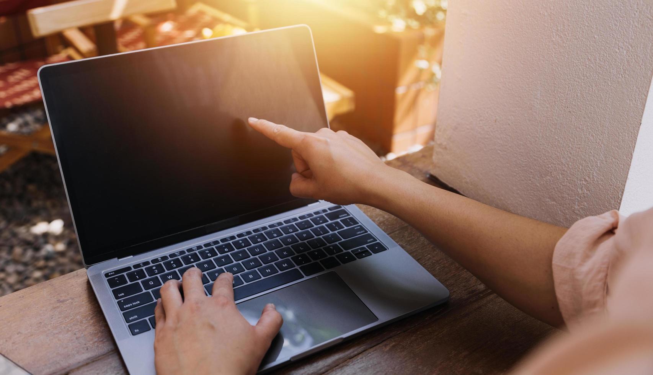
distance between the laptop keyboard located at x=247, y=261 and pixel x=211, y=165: 11.8 centimeters
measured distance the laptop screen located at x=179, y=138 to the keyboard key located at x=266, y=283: 18.4 centimeters
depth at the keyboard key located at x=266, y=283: 64.8 centimeters
